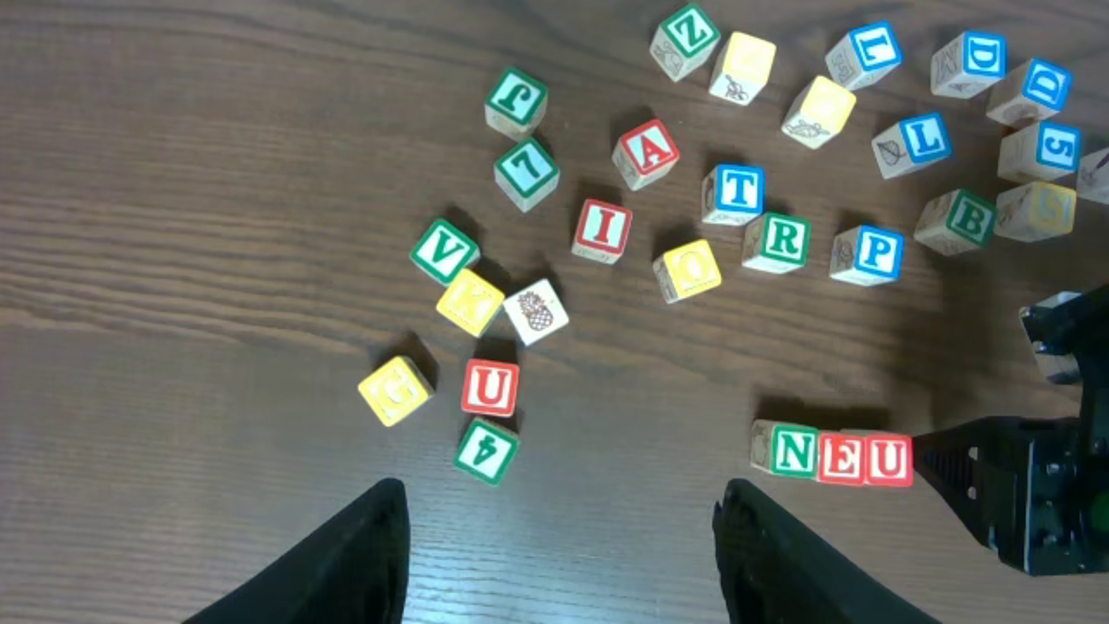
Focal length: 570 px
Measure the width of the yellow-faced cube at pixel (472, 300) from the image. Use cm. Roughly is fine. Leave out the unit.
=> 3
